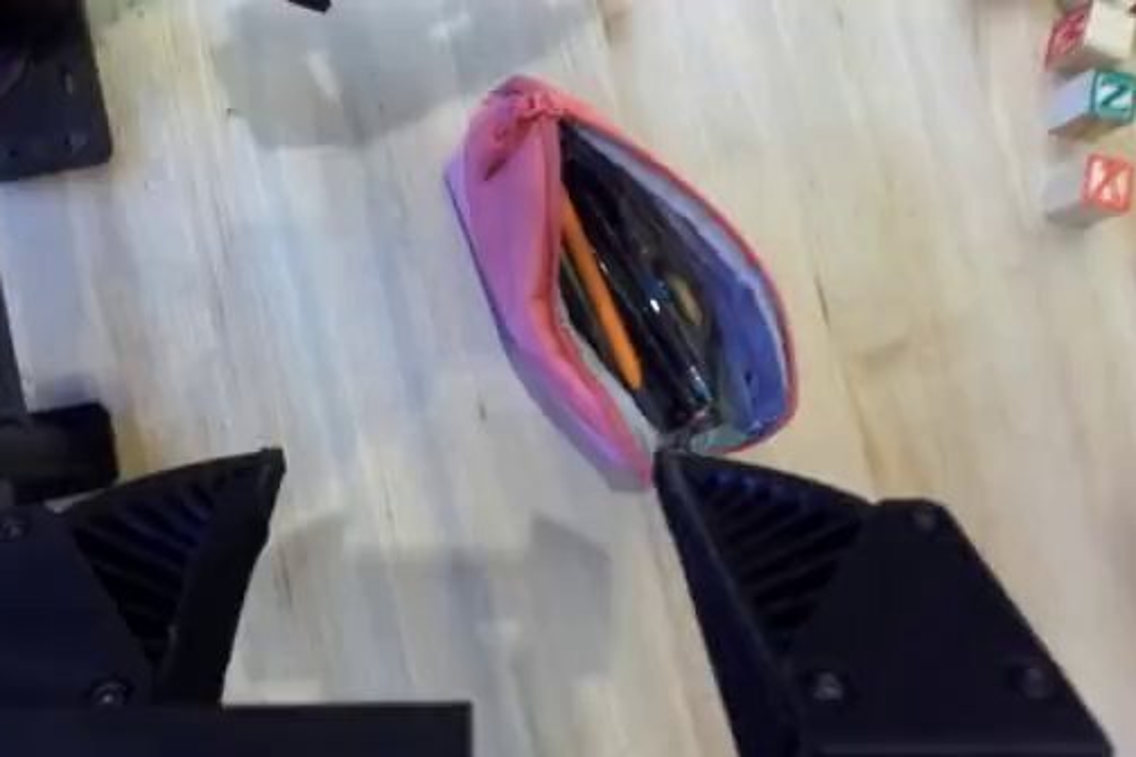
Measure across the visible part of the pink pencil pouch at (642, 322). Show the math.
True size ≈ 22.1 cm
Endpoints: (471, 124), (748, 444)
Apparent size = √((748 - 471)² + (444 - 124)²) = 423 px
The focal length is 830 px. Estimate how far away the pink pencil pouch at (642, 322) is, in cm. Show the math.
Depth = focal length · true size / apparent size = 830 · 22.1 / 423 = 43.4 cm
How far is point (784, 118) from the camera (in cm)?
49.4
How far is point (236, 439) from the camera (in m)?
0.449
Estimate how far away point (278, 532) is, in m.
0.447
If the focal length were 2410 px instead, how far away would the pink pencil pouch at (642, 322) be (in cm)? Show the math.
Depth = focal length · true size / apparent size = 2410 · 22.1 / 423 = 125.9 cm
